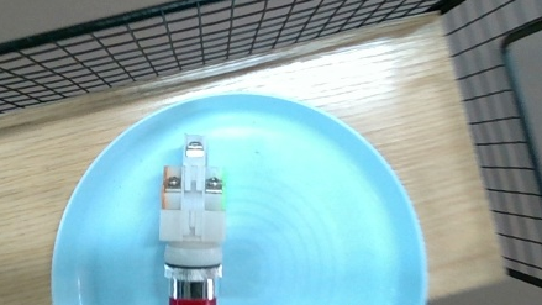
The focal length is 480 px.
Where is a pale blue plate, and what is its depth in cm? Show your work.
Pixel: (324, 231)
Edges: (53, 263), (425, 263)
Apparent size = 425 − 53 = 372 px
Physical size ≈ 18.4 cm
Distance from the camera = focal length × physical size ÷ apparent size = 480 × 18.4 ÷ 372 = 23.7 cm
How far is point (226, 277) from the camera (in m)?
0.252
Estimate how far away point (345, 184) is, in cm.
24.8
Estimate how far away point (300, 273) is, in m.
0.252
